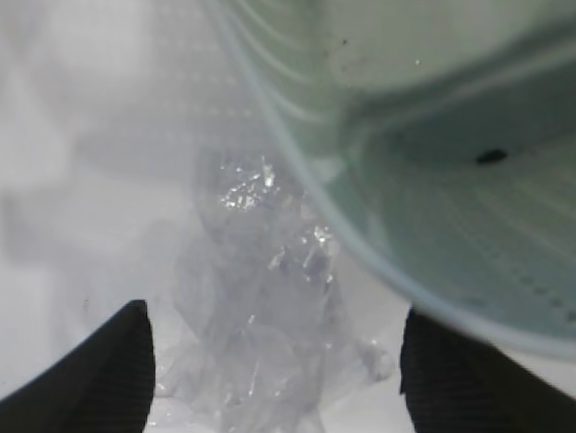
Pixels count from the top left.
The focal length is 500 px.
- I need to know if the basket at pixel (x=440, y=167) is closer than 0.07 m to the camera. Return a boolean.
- False
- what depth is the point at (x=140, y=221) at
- Around 0.154 m
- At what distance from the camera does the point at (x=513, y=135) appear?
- Around 0.139 m
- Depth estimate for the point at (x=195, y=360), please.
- Around 0.154 m
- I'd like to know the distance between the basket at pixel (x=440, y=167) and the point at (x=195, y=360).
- Around 0.093 m
